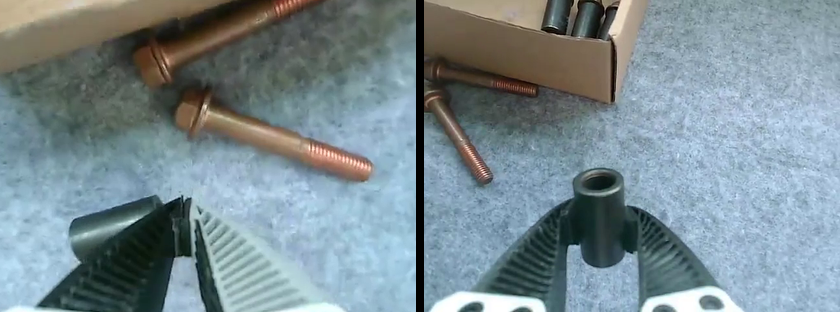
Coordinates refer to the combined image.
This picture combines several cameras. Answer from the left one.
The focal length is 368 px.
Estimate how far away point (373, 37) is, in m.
0.127
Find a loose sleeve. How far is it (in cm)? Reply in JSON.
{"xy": [110, 226], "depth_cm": 13.4}
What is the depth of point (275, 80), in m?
0.132
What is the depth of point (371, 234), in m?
0.146
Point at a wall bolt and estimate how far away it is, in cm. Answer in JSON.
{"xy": [245, 20], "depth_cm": 11.9}
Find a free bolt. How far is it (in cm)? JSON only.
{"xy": [272, 138], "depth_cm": 13.1}
